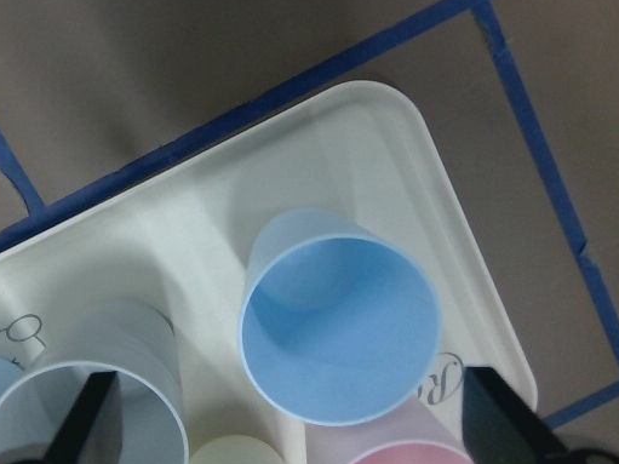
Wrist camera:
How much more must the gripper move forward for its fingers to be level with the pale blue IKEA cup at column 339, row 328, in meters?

Approx. 0.105 meters.

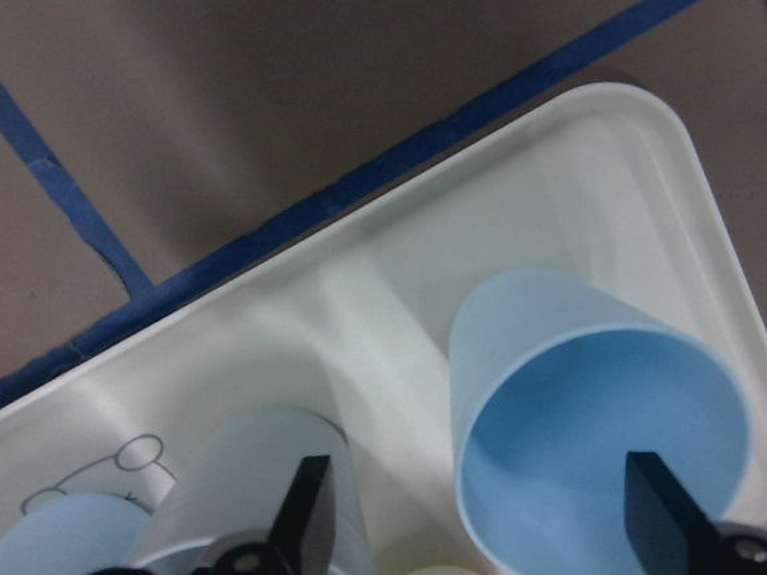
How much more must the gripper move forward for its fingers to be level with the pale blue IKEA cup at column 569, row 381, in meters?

Approx. 0.070 meters.

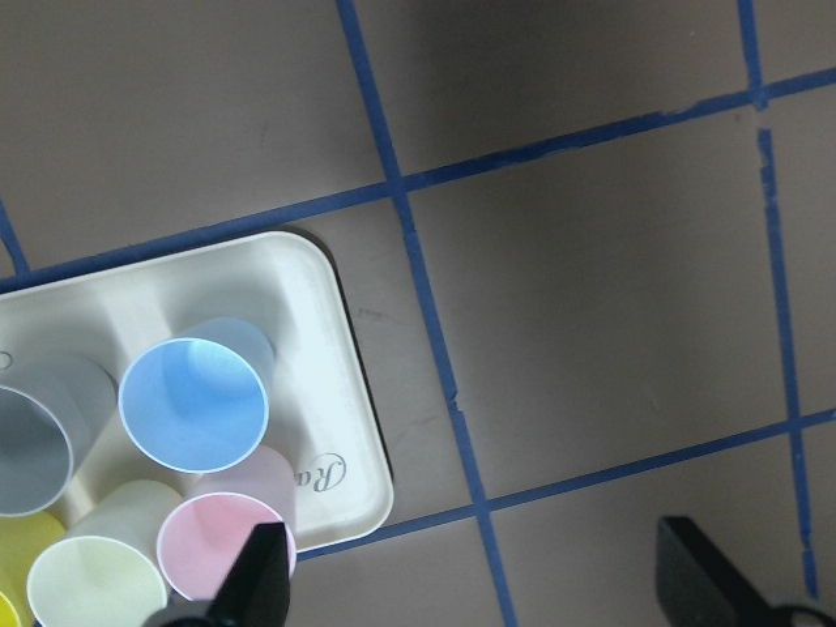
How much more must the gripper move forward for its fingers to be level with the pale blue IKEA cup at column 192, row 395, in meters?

Approx. 0.223 meters.

